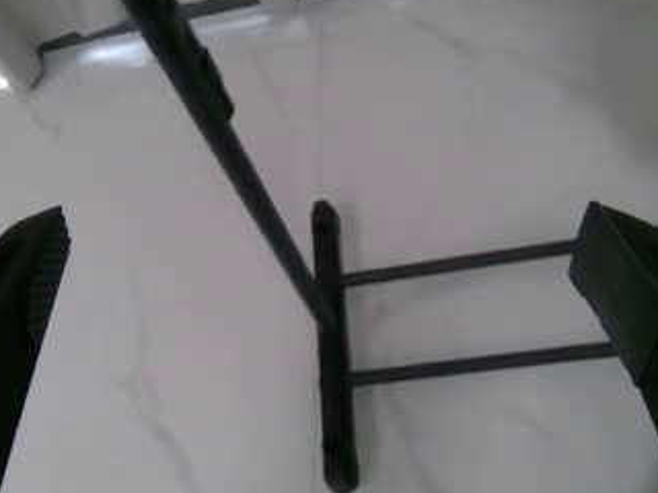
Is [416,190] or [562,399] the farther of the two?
[416,190]

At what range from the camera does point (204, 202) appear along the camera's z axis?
107.4 centimetres

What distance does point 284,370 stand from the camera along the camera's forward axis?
89.9 centimetres

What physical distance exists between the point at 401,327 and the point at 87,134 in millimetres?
701

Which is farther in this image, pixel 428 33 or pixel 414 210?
pixel 428 33

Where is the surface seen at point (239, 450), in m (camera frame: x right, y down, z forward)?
(-0.116, 0.264, 0.857)

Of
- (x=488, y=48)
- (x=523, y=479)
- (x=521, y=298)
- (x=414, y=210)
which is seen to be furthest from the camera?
(x=488, y=48)

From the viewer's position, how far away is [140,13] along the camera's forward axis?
427mm

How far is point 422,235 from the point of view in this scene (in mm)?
955

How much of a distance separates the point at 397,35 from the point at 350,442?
2.265 ft

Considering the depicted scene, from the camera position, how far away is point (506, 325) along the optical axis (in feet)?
2.84

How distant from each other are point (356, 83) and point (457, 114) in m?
0.18

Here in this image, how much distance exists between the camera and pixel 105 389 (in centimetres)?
94.3

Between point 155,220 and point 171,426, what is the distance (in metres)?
0.34

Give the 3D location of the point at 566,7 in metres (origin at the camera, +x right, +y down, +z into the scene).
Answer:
(0.374, -0.381, 1.096)

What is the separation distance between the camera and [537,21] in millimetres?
1097

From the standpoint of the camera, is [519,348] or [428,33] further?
[428,33]

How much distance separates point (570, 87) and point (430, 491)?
617 mm

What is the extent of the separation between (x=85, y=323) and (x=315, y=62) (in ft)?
1.91

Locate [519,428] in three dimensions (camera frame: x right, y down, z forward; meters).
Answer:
(0.220, 0.213, 0.803)

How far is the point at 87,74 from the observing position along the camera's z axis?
129.1 cm

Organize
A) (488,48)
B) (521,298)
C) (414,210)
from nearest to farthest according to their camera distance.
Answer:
(521,298), (414,210), (488,48)

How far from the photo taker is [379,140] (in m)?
1.05
